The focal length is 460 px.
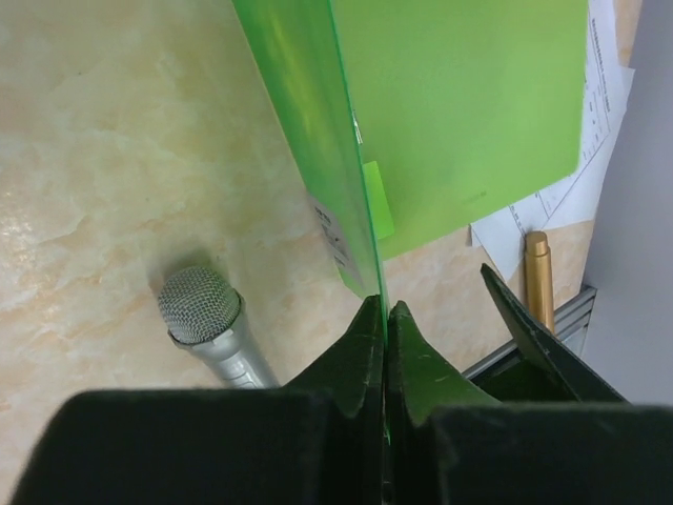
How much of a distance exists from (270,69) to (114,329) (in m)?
0.19

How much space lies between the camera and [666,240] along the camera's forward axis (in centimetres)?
62.0

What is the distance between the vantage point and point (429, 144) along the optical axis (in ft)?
1.29

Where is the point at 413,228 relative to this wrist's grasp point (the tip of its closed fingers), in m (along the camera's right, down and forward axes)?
(0.057, -0.041, 0.271)

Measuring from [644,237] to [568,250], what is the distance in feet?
0.44

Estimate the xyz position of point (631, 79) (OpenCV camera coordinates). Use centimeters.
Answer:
(40.0, -23.5, 57.3)

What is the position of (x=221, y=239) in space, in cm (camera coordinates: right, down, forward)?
(-7.7, -0.9, 31.7)

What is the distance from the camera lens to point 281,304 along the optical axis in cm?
36.7

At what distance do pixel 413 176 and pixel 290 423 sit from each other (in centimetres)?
37.8

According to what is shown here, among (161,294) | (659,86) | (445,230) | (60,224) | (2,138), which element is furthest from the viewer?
(659,86)

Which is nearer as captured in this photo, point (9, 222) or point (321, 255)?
point (9, 222)

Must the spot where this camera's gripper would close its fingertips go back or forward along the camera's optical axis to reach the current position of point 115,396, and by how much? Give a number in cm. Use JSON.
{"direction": "back", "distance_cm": 11.3}

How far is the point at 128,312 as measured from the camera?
11.82 inches

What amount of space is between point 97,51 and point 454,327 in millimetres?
431

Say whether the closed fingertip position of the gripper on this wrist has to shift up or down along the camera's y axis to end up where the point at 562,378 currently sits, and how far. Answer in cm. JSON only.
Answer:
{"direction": "down", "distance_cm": 4.5}

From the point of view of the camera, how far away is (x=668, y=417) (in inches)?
1.18

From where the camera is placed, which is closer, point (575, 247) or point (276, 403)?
point (276, 403)

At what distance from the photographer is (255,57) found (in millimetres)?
285

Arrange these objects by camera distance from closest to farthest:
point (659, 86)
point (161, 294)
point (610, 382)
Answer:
point (161, 294) < point (659, 86) < point (610, 382)

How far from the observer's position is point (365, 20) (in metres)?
0.32

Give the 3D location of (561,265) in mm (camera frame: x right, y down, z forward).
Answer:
(330, 19, 636)

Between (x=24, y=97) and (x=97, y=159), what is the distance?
0.134 ft

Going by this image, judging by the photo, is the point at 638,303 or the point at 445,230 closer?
the point at 445,230

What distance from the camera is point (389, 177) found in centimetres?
38.0

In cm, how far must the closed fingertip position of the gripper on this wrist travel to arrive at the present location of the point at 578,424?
11.8

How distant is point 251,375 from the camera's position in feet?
1.07

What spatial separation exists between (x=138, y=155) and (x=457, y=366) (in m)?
0.44
